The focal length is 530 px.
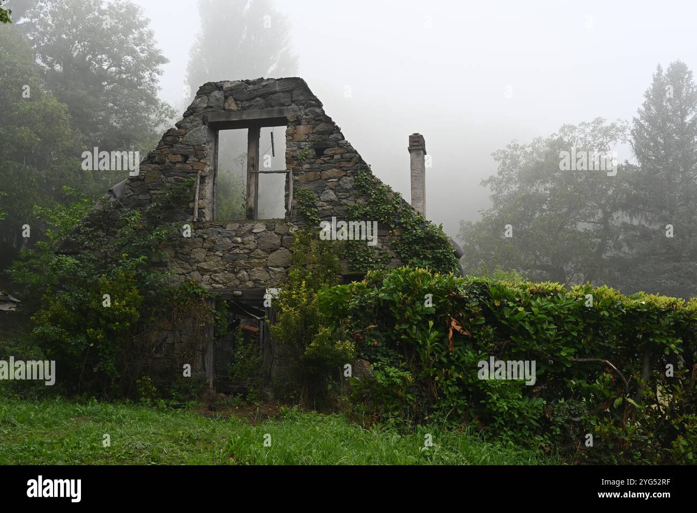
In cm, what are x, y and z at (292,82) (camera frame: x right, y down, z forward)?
(-102, -316, 974)

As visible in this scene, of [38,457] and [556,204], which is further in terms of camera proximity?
[556,204]

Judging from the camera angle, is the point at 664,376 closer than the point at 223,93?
Yes

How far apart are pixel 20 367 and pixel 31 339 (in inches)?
19.6

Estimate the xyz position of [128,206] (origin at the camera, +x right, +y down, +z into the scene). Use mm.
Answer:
(-4012, -904, 9734)

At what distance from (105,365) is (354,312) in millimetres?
5295

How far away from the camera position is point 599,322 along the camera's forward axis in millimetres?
4801

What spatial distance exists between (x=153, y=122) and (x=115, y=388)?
19.5m

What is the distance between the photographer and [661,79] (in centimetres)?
3153

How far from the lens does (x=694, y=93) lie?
101 ft

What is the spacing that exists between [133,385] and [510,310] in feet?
21.5

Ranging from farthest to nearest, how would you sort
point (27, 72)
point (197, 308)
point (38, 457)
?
point (27, 72)
point (197, 308)
point (38, 457)

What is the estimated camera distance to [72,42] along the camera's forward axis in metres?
25.0

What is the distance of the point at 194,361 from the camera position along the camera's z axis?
29.7ft

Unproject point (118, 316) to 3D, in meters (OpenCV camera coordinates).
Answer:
(-3.64, 0.96, 8.47)

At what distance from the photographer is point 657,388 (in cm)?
487

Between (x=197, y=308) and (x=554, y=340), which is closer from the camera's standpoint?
(x=554, y=340)

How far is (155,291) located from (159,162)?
7.95 ft

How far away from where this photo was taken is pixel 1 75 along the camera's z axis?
2017cm

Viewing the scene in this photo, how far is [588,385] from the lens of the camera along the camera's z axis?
4.72 m

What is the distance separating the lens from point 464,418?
4766mm

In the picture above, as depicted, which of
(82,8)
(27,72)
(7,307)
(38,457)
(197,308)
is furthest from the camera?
(82,8)

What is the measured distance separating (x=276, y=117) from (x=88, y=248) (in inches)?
162
